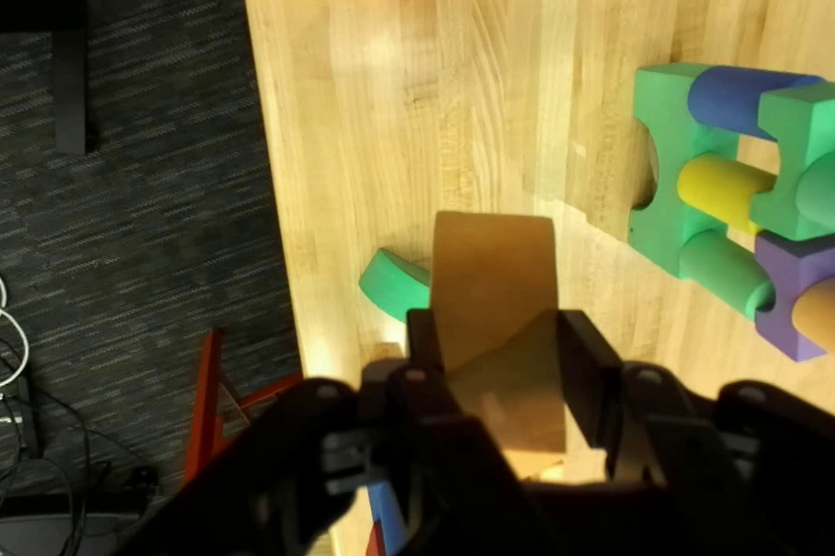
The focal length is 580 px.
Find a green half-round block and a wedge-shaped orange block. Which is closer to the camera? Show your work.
Green half-round block: at (395, 285), depth ≈ 45.6 cm
Wedge-shaped orange block: at (496, 277), depth ≈ 17.5 cm
Comparison: 17.5 < 45.6
Answer: wedge-shaped orange block
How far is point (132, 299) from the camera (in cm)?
145.1
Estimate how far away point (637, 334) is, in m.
0.560
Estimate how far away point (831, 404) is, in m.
0.640
